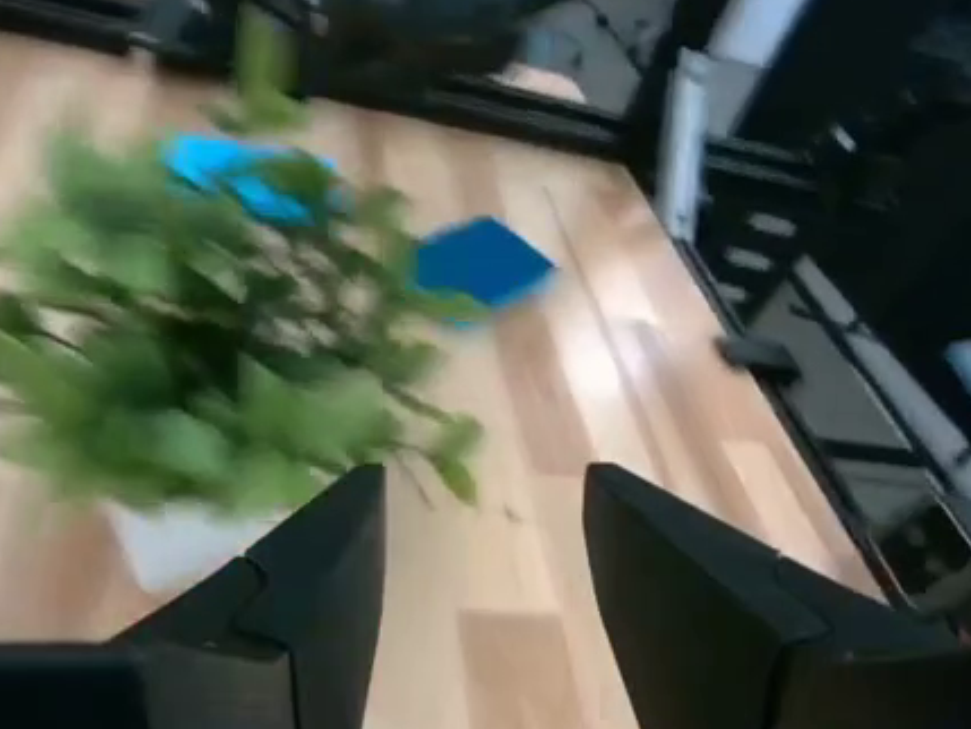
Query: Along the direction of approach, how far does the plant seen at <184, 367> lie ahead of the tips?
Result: around 9 centimetres
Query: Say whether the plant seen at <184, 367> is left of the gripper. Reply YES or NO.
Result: YES
